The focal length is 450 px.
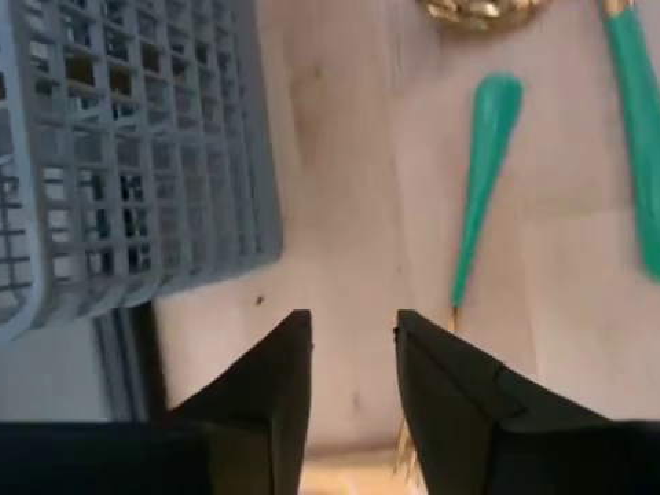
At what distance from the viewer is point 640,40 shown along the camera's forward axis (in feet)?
0.548

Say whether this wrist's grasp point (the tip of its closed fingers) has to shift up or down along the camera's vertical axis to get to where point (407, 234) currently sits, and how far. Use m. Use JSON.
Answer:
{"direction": "up", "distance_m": 0.026}

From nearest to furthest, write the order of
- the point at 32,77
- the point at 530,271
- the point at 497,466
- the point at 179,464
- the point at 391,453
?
the point at 179,464 → the point at 497,466 → the point at 32,77 → the point at 530,271 → the point at 391,453

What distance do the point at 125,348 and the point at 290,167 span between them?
15.9 centimetres

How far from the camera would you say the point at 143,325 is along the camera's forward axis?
279 mm

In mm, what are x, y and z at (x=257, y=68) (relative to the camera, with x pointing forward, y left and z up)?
(231, 38, 93)

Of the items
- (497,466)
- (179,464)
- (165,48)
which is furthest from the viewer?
(165,48)

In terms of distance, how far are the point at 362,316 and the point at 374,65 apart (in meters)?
0.122

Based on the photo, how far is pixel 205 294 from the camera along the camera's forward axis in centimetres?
26.4

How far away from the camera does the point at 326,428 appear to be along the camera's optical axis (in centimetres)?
23.4

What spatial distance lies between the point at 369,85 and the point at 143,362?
0.211 m

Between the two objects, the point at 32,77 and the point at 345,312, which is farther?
the point at 345,312

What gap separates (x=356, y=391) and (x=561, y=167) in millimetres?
140

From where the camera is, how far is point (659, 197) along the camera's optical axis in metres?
0.165

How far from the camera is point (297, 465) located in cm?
8.0

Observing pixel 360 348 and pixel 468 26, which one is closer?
pixel 468 26

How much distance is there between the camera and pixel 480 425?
0.221ft

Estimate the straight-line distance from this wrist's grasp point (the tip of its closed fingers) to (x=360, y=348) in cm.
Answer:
11.8

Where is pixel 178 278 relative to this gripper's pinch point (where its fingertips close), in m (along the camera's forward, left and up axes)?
(0.058, 0.065, 0.008)

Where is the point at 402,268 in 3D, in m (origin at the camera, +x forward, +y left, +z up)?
(0.212, -0.034, -0.010)

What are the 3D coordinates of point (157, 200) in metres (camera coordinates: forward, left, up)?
(0.157, 0.061, 0.017)

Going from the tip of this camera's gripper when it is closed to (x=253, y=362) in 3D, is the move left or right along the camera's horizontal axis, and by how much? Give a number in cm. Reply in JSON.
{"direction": "left", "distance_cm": 2.0}

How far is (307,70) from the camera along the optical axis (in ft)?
0.747

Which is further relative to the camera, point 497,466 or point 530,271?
point 530,271

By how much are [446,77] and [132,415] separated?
0.264 meters

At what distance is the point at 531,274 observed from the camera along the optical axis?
0.617 feet

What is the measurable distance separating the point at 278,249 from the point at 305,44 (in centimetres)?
10.5
